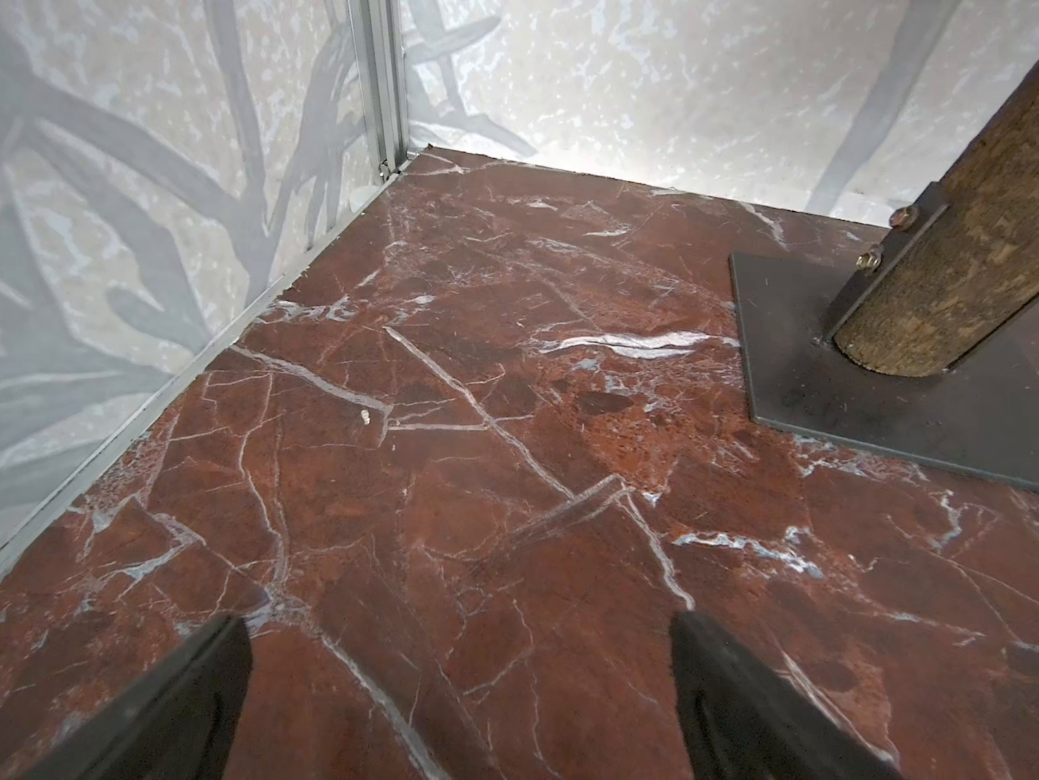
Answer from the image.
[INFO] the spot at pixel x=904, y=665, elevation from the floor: 0.0 cm
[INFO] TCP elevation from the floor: 7.0 cm
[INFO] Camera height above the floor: 17.5 cm
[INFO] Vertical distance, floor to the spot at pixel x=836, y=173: 1.7 cm
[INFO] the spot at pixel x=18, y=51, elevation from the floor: 12.5 cm
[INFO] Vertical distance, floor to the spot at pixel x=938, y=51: 9.2 cm
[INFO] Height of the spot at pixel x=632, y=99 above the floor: 4.8 cm
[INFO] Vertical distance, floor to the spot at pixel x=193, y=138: 6.7 cm
